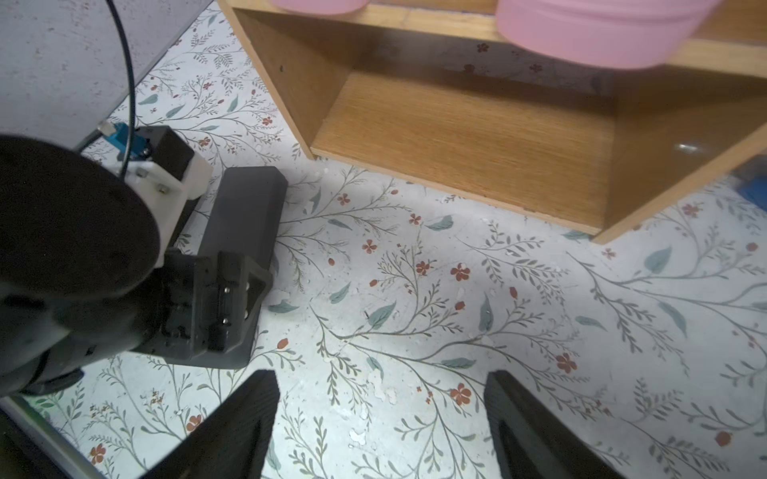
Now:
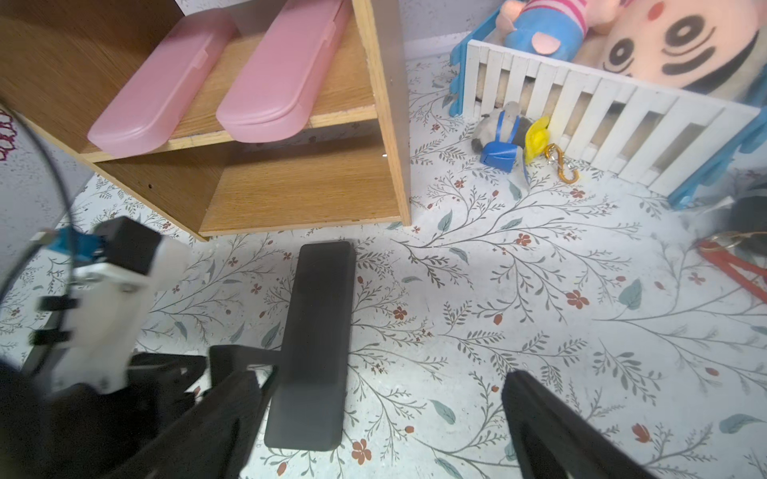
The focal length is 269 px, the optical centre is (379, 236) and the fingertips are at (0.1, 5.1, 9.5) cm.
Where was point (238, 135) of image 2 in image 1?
[510, 30]
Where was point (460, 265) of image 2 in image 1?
[673, 333]
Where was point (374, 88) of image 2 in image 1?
out of view
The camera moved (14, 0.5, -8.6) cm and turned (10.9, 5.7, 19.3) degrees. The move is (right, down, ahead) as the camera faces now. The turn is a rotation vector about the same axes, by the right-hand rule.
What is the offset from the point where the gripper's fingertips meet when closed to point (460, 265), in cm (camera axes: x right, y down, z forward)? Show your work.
In image 1: (673, 333)
Lens distortion: small
Without the rotation = (673, 333) rotated by (-10.9, -5.7, -19.3) degrees = (655, 284)
Disparity in x = 655 - 460 = 195 px
Pixels from centre = 655 - 379 = 276 px
Depth = (focal length · move right - pixels from centre · move ahead) / disparity = (269 · 14 - 276 · (-8.6)) / 195 = (3766 - (-2373.6)) / 195 = 6139.6 / 195 = 31.5 cm
Right of the camera ≈ 9.5 cm
Down from the camera ≈ 3.1 cm
Offset = (right, down, depth) - fingertips = (9.5, 3.1, 31.5) - (0.1, 5.1, 9.5) = (9.4, -2.0, 22.0) cm
If I closed now, would that point be between the fingertips? no
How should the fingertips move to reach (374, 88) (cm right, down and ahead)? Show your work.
In image 1: out of view, so can't triangulate
Estimated depth ≈ 19.6 cm
Right of the camera ≈ -0.4 cm
Down from the camera ≈ -10.1 cm
Offset = (right, down, depth) - fingertips = (-0.4, -10.1, 19.6) - (0.1, 5.1, 9.5) = (-0.5, -15.2, 10.1) cm
If I closed now, would that point be between the fingertips? no
